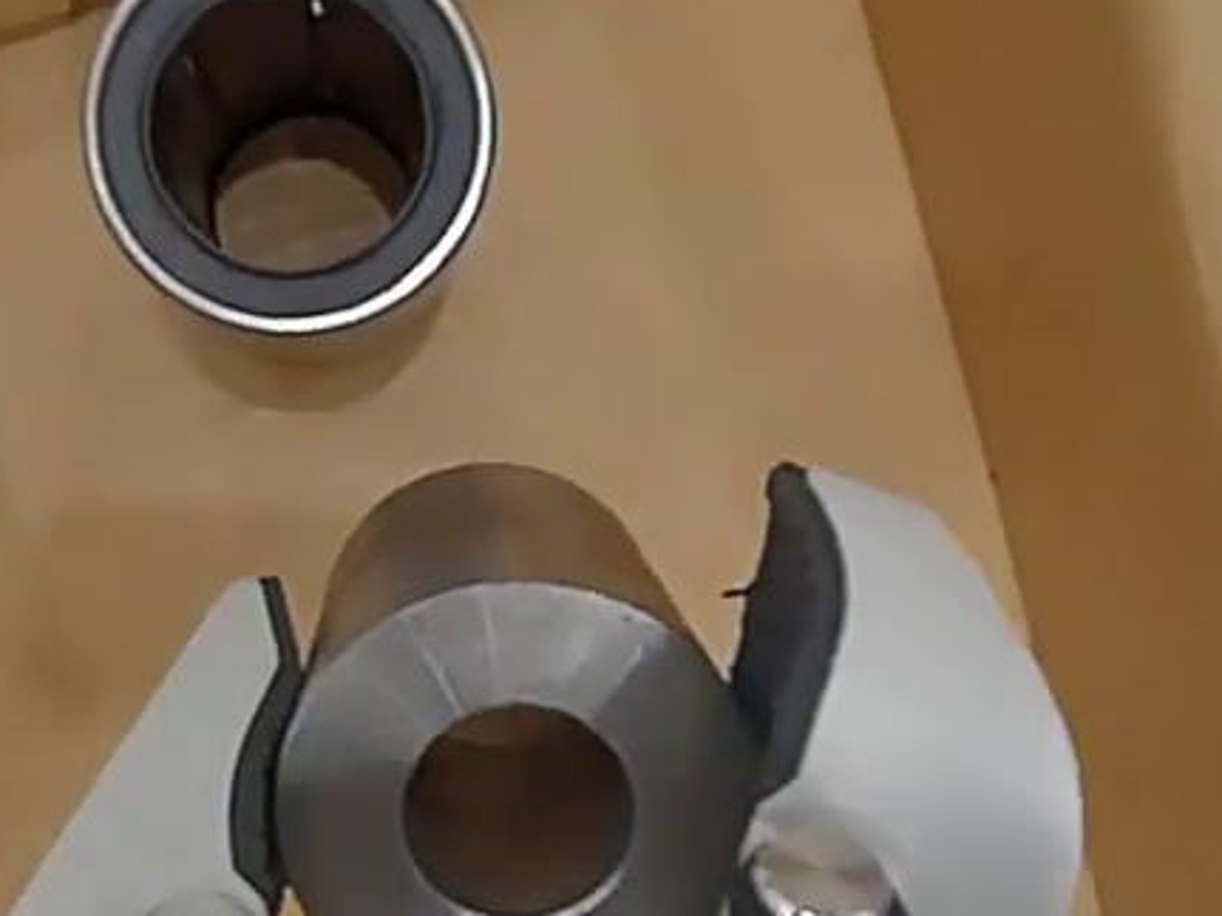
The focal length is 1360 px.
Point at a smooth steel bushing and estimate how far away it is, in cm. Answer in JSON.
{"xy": [284, 86], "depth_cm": 20.2}
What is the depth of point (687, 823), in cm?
11.1
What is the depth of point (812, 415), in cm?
24.0
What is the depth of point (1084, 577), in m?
0.220
